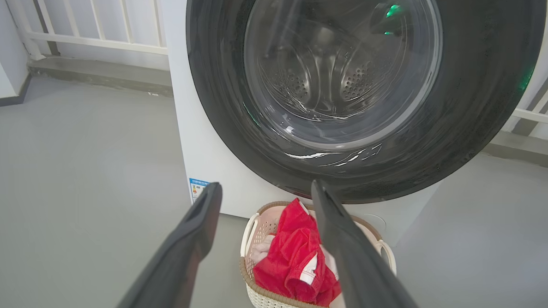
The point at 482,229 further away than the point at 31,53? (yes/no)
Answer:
no
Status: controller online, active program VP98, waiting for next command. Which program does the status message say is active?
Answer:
VP98
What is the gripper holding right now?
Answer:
The gripper isn't holding anything; its fingers are open.
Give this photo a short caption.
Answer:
Laundry basket by a washing machine
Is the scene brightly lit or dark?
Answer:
Brightly lit, slightly hazy
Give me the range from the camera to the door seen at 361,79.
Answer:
around 43.7 cm
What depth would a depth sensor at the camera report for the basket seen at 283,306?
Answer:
around 38.2 cm
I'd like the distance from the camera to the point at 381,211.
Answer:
around 56.5 cm
